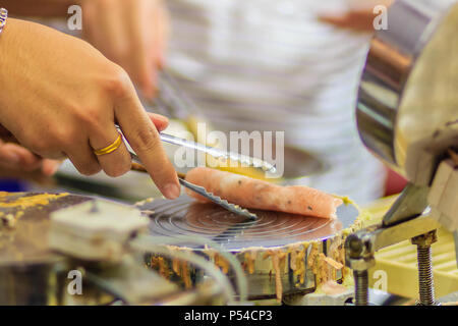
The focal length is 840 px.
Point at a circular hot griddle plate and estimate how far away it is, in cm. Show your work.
Location: (239, 226)
Edges: (152, 220), (349, 226)
Apparent size = √((349 - 152)² + (226 - 220)²) = 197 px
Real size ≈ 16.5 cm
Depth = focal length · real size / apparent size = 840 · 16.5 / 197 = 70.4 cm
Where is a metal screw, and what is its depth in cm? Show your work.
Location: (425, 267)
Edges: (424, 234), (426, 305)
Apparent size = √((426 - 424)² + (305 - 234)²) = 71 px
Real size ≈ 5.3 cm
Depth = focal length · real size / apparent size = 840 · 5.3 / 71 = 62.7 cm
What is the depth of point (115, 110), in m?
0.67
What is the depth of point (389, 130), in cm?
52.0
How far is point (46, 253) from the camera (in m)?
0.46
